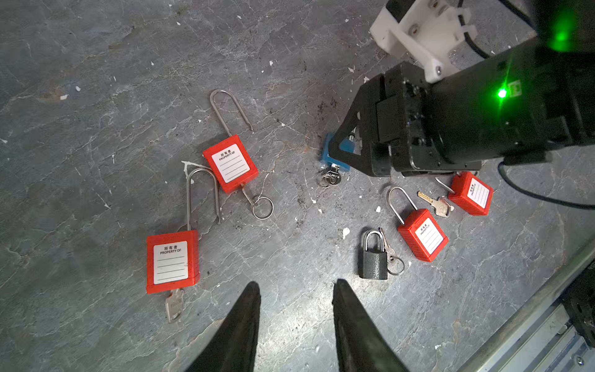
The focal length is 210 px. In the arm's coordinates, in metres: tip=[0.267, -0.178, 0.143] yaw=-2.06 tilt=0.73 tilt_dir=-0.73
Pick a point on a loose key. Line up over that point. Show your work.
Loose key: pixel (434, 203)
Where the gripper would land: (268, 260)
Offset right in the image ≈ 0.217 m
Offset up in the image ≈ 0.060 m
Image right, in the arm's axes = (cos(yaw), sin(yaw)) = (cos(-2.06), sin(-2.06)) = (-0.470, -0.883)
Image up, in the arm's axes = (-sin(yaw), cos(yaw)) = (0.883, -0.470)
Move = offset right * image right + offset up * image up = 0.217 * (-0.470, -0.883) + 0.060 * (0.883, -0.470) = (-0.049, -0.220) m
Goal = tip + move = (0.267, -0.178) + (-0.049, -0.220) = (0.218, -0.398) m
Distance to move = sqrt((-0.049)^2 + (-0.220)^2) = 0.225 m
Already lined up (within 0.02 m)? 0.225 >= 0.02, so no
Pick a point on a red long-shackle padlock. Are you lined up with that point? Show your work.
Red long-shackle padlock: pixel (172, 262)
Where the gripper would land: (268, 260)
Offset right in the image ≈ -0.086 m
Offset up in the image ≈ 0.003 m
Image right, in the arm's axes = (cos(yaw), sin(yaw)) = (cos(-2.06), sin(-2.06)) = (-0.470, -0.883)
Image up, in the arm's axes = (-sin(yaw), cos(yaw)) = (0.883, -0.470)
Move = offset right * image right + offset up * image up = -0.086 * (-0.470, -0.883) + 0.003 * (0.883, -0.470) = (0.043, 0.075) m
Goal = tip + move = (0.267, -0.178) + (0.043, 0.075) = (0.310, -0.103) m
Distance to move = sqrt(0.043^2 + 0.075^2) = 0.086 m
Lined up (within 0.02 m)? 0.086 >= 0.02, so no
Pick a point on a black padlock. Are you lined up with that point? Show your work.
Black padlock: pixel (374, 261)
Where the gripper would land: (268, 260)
Offset right in the image ≈ 0.116 m
Offset up in the image ≈ -0.003 m
Image right, in the arm's axes = (cos(yaw), sin(yaw)) = (cos(-2.06), sin(-2.06)) = (-0.470, -0.883)
Image up, in the arm's axes = (-sin(yaw), cos(yaw)) = (0.883, -0.470)
Move = offset right * image right + offset up * image up = 0.116 * (-0.470, -0.883) + (-0.003) * (0.883, -0.470) = (-0.057, -0.101) m
Goal = tip + move = (0.267, -0.178) + (-0.057, -0.101) = (0.210, -0.279) m
Distance to move = sqrt((-0.057)^2 + (-0.101)^2) = 0.116 m
Lined up (within 0.02 m)? 0.116 >= 0.02, so no
